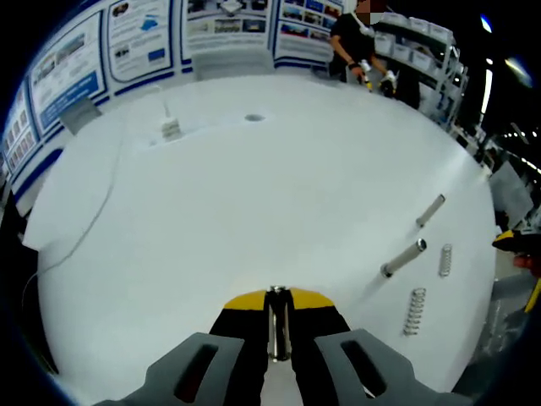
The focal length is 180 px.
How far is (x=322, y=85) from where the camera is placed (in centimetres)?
72.2

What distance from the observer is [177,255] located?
0.149m

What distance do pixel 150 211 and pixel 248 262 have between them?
0.432 ft

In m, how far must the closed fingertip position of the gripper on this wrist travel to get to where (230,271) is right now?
0.051

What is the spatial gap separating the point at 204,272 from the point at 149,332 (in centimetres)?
8.2

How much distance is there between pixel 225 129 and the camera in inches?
11.87

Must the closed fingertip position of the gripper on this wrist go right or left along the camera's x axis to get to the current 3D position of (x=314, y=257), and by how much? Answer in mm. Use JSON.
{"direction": "right", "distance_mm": 35}

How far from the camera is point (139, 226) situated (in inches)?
6.38

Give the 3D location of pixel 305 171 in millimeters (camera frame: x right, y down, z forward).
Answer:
(44, -49, 240)

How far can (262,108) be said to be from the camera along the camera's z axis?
0.387m

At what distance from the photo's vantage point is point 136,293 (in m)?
0.117

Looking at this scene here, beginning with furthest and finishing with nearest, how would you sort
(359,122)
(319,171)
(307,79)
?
(307,79), (359,122), (319,171)

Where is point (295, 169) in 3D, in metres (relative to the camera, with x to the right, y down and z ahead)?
(0.030, -0.051, 0.241)

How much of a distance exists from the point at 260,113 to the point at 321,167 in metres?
0.210

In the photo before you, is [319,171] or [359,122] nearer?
[319,171]

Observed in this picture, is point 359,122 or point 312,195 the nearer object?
point 312,195

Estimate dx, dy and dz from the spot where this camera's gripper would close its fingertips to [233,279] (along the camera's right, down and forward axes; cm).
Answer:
(-3.7, 0.3, 2.7)

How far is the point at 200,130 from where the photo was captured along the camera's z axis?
0.977ft

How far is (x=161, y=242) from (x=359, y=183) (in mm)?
262

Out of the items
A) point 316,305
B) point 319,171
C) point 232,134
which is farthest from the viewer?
point 232,134

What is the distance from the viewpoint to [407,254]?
4.74 inches

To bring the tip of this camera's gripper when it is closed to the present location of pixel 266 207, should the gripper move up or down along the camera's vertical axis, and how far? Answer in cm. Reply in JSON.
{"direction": "up", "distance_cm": 5.8}

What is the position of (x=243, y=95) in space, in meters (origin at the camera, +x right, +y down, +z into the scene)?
(-0.089, -0.337, 0.461)

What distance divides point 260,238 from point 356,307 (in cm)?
11.3

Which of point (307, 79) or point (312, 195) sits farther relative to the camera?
point (307, 79)

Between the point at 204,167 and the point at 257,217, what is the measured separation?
0.112 meters

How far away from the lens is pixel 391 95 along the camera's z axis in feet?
3.185
